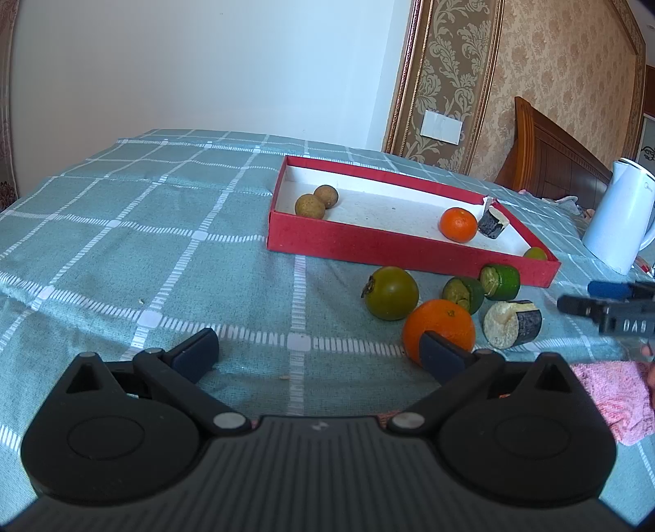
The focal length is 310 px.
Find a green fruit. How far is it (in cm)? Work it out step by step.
Pixel: (389, 294)
Opposite edges: (371, 313), (410, 274)
Span in pixels = sqrt((410 - 371)**2 + (313 - 274)**2) = 55 px
Actual span ~ 3.5 cm
Distance = focal length * actual span / span in pixels = 310 * 3.5 / 55 = 19.7 cm
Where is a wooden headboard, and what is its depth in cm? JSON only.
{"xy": [547, 163], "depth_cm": 110.0}
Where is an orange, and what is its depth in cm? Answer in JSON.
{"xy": [442, 316], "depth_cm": 15.8}
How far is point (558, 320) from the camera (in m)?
0.229
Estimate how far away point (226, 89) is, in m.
0.746
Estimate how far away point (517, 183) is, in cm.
105.4
